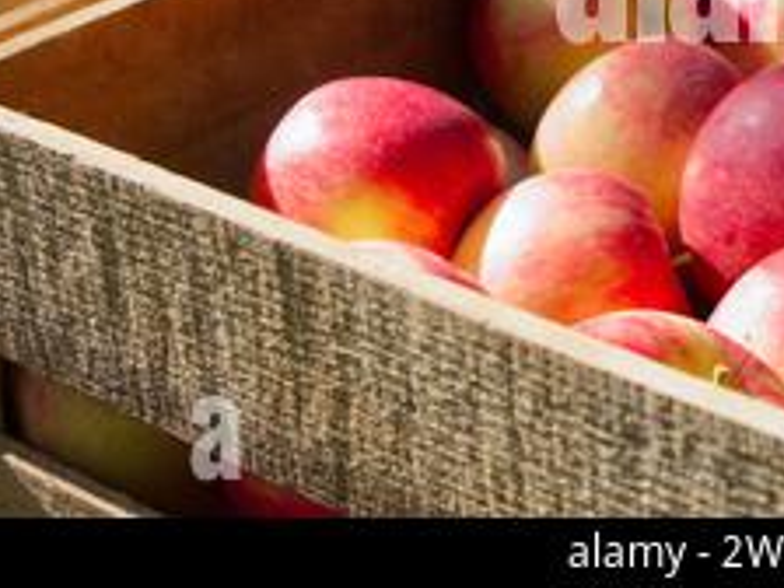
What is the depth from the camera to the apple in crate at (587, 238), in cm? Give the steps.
Opposite edges: (456, 260), (675, 260)
Physical span across the view: about 5.9 cm
Span in the image = 675 - 456 = 219 px
Focal length: about 4460 px
Depth = focal length * physical span / span in the image = 4460 * 5.9 / 219 = 120.2 cm
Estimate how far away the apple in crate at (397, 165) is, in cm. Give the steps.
Opposite edges: (257, 165), (506, 165)
Physical span across the view: about 6.8 cm
Span in the image = 506 - 257 = 249 px
Depth = focal length * physical span / span in the image = 4460 * 6.8 / 249 = 121.8 cm
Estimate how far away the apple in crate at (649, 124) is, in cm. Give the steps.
Opposite edges: (727, 58), (657, 218)
Physical span across the view: about 4.9 cm
Span in the image = sqrt((727 - 657)^2 + (218 - 58)^2) = 175 px
Depth = focal length * physical span / span in the image = 4460 * 4.9 / 175 = 124.9 cm
